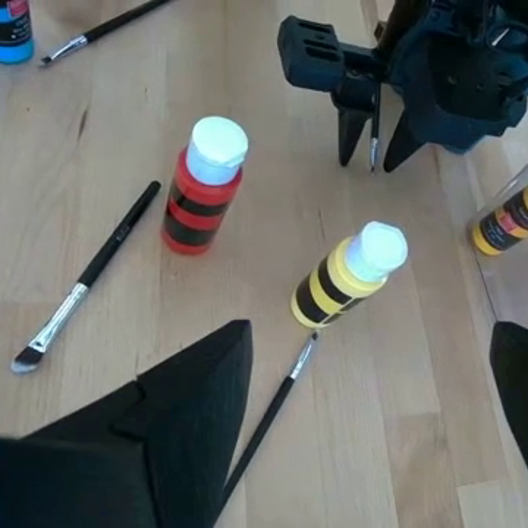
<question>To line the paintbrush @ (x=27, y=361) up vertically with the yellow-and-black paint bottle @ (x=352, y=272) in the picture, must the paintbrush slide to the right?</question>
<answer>Yes</answer>
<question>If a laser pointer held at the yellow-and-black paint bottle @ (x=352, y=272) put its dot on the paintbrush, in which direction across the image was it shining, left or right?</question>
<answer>Left</answer>
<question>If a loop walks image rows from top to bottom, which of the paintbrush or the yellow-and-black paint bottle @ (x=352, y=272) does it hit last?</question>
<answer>The paintbrush</answer>
